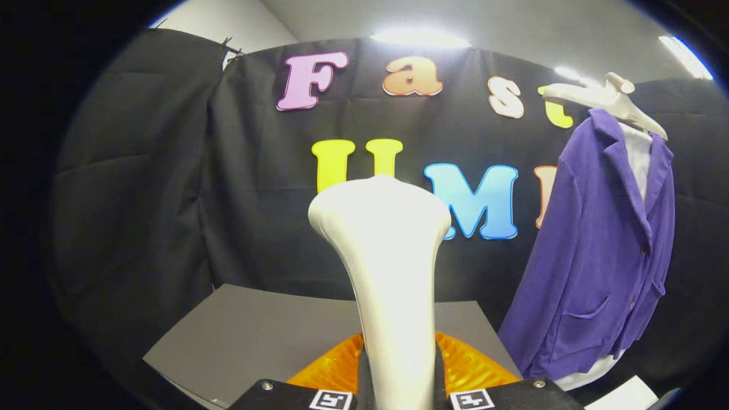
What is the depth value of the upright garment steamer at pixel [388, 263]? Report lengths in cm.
12.2 centimeters.
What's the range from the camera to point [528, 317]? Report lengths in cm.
28.4 centimeters.
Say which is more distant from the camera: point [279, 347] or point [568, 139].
Point [568, 139].
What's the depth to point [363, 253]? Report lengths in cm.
12.8 centimeters.
